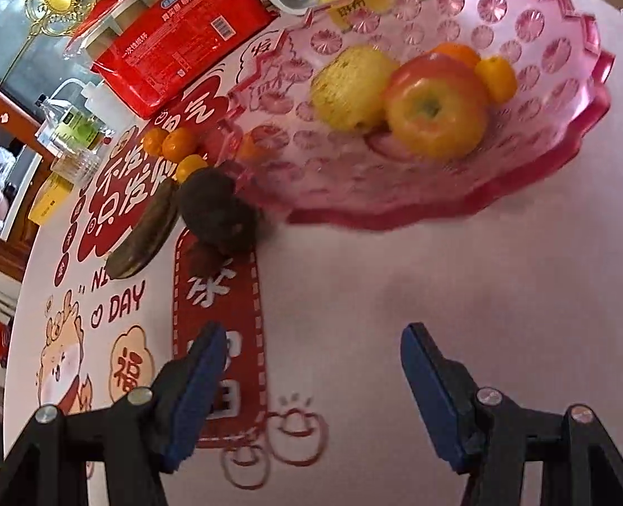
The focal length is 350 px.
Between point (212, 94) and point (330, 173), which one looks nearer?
point (330, 173)

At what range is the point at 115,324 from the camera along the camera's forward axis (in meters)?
0.325

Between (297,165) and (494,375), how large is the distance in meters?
0.177

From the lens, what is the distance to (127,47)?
1.363ft

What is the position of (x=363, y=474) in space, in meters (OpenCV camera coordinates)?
(0.028, 0.122, 0.158)

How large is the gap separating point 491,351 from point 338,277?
10.7cm

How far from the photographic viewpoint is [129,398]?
7.5cm

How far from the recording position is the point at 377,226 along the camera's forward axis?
0.139 meters

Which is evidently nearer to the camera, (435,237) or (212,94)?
(435,237)

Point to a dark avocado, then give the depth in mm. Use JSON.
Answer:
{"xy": [217, 212], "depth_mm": 240}

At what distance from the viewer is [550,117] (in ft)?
0.469

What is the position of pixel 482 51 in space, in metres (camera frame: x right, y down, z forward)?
(0.139, -0.161, 0.215)

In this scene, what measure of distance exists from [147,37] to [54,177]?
0.442 meters

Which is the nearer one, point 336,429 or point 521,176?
point 521,176

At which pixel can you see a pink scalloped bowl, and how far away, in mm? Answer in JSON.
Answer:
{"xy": [566, 152], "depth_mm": 105}

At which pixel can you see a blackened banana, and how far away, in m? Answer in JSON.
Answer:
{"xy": [145, 235], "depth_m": 0.319}

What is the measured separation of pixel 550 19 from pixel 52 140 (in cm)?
92.1

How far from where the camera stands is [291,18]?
45.0 cm

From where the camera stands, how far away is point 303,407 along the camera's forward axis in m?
0.192

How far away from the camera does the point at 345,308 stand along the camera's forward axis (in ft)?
0.684

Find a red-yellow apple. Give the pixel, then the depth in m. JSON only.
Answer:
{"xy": [435, 112], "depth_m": 0.172}
